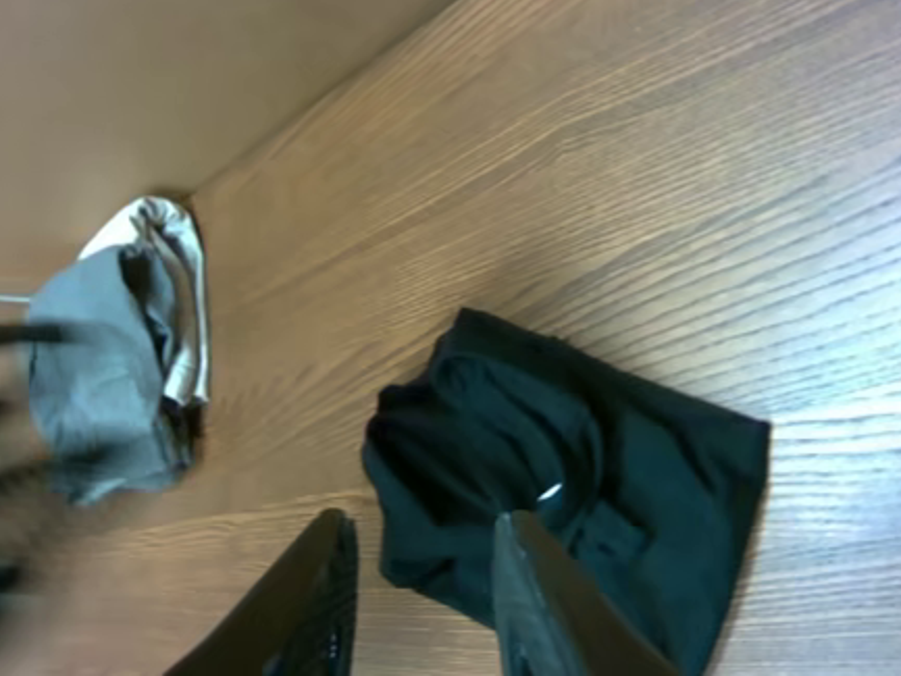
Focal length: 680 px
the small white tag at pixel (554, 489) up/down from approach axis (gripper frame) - Down 21.3cm.
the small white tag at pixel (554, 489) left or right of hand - Right.
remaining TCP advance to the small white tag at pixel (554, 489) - 26.3cm.
